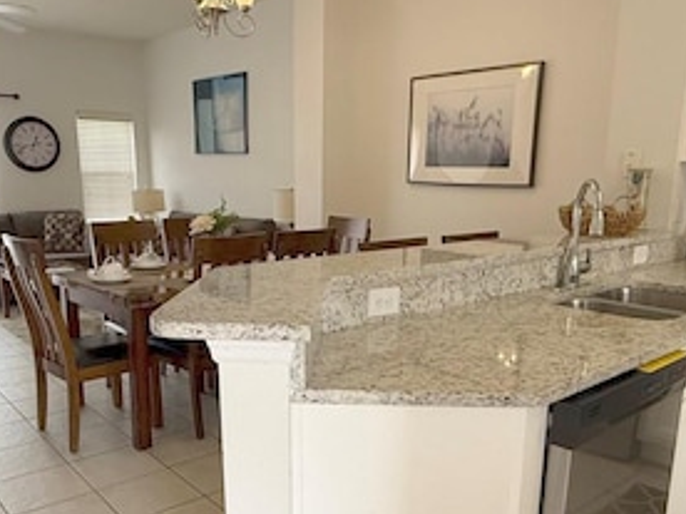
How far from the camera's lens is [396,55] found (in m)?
4.53

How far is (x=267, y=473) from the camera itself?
3.95 feet

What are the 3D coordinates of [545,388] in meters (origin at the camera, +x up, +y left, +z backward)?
(-0.26, -0.39, -1.22)

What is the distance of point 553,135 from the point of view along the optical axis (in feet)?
12.0

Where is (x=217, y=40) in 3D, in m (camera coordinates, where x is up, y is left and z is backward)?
(2.04, 1.24, -6.34)

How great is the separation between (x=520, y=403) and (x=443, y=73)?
3.35 meters

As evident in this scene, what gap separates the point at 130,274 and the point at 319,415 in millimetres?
2385

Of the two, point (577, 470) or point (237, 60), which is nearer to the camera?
point (577, 470)

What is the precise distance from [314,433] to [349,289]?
1.60ft

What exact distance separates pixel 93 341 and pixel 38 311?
362 mm

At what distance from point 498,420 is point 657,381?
483 mm

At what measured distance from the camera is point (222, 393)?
3.93 ft

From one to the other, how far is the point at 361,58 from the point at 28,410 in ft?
10.6

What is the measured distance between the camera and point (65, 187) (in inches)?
280

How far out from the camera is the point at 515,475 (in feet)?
4.00

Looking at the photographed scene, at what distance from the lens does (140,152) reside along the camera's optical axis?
7.69 m

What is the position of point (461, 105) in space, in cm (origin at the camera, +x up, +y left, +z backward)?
(91, -72, -410)

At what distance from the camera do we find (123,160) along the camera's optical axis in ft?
25.0

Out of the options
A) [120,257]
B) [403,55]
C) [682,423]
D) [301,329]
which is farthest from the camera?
[403,55]

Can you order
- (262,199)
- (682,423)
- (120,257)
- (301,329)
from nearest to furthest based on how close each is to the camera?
(301,329) → (682,423) → (120,257) → (262,199)

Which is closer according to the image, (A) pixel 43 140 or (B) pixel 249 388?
(B) pixel 249 388

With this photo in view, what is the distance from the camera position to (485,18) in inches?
156

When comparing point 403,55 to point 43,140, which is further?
point 43,140
